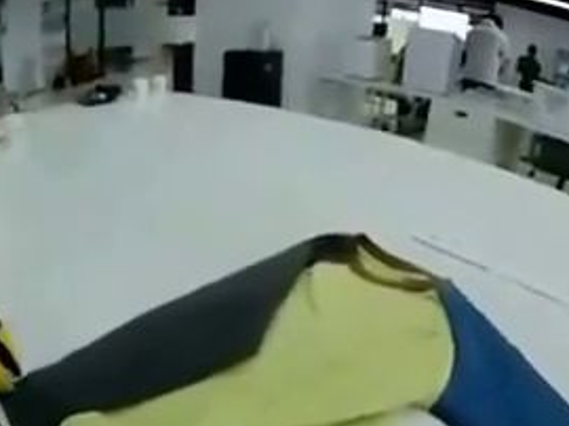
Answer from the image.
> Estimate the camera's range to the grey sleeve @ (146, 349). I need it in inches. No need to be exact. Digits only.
15
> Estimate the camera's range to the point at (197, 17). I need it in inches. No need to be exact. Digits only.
135
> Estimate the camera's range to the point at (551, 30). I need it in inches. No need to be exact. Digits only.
210
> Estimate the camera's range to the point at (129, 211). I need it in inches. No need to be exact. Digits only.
27
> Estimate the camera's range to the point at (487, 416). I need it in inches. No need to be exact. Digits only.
13
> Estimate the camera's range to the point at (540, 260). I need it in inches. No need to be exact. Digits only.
25
